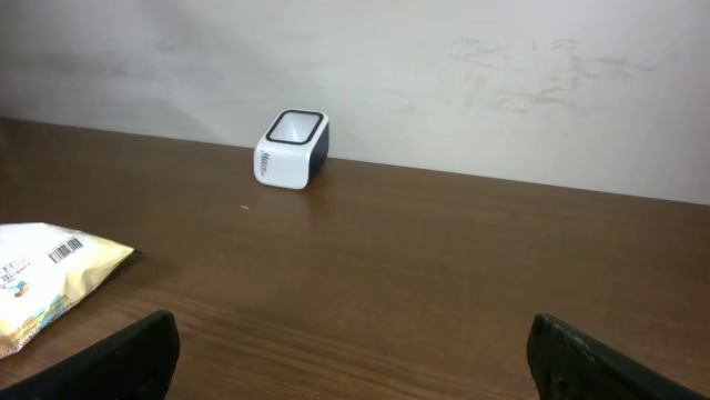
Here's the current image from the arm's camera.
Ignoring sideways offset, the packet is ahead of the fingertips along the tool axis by 19.1 cm.
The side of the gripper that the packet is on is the left.
